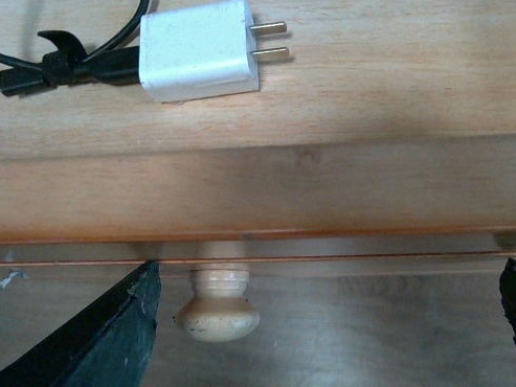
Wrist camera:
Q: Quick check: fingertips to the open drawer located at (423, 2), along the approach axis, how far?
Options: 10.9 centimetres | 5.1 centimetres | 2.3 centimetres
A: 10.9 centimetres
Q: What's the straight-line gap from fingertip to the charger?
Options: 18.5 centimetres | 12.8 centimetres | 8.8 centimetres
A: 8.8 centimetres
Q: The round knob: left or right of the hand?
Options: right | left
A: left
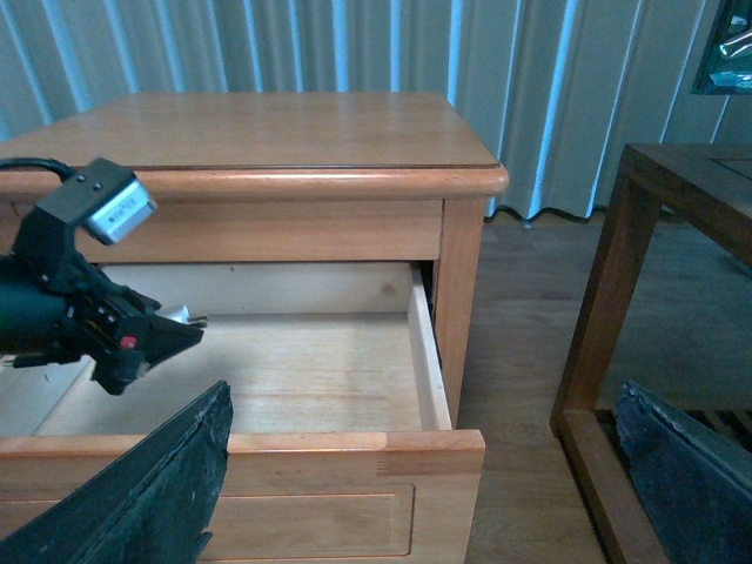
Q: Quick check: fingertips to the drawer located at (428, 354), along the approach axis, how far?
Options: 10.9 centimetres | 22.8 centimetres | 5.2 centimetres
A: 22.8 centimetres
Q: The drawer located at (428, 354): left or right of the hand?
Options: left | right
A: right
